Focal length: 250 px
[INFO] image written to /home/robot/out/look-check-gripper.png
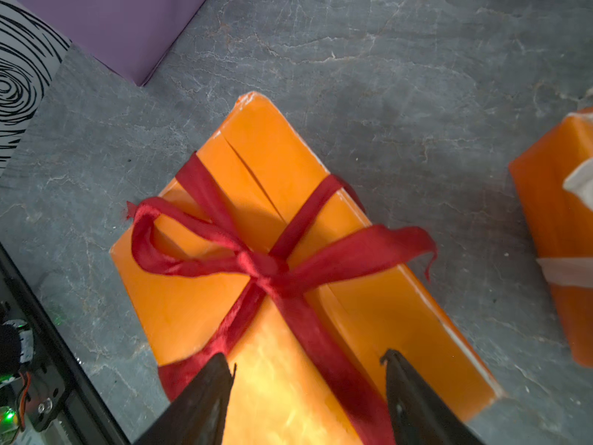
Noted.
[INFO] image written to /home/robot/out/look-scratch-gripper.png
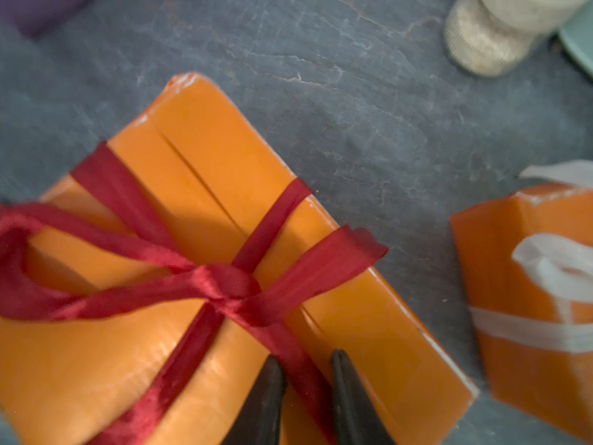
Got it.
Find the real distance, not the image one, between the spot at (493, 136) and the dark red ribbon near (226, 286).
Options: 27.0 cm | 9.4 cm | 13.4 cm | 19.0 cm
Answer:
27.0 cm
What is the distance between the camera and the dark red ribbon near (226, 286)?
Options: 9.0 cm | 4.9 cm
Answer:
9.0 cm
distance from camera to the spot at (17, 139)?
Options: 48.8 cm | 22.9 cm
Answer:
22.9 cm
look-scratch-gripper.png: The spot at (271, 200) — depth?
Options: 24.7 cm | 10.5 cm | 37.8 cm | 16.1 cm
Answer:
10.5 cm
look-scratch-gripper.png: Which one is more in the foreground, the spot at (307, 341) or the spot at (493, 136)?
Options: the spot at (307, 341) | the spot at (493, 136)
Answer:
the spot at (307, 341)
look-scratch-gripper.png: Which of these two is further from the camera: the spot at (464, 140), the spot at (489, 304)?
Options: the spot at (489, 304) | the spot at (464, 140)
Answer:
the spot at (464, 140)
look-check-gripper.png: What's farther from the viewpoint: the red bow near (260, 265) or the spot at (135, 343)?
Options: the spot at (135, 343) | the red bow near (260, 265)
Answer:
the spot at (135, 343)
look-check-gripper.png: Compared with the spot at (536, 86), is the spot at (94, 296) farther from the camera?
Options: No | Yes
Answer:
Yes
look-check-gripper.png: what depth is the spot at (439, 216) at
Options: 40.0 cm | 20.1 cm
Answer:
20.1 cm
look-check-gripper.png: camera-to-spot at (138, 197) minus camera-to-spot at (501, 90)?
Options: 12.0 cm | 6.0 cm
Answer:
12.0 cm
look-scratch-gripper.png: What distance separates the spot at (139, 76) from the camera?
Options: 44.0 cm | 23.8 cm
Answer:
23.8 cm
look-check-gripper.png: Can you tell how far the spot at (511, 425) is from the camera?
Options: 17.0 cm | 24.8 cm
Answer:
17.0 cm
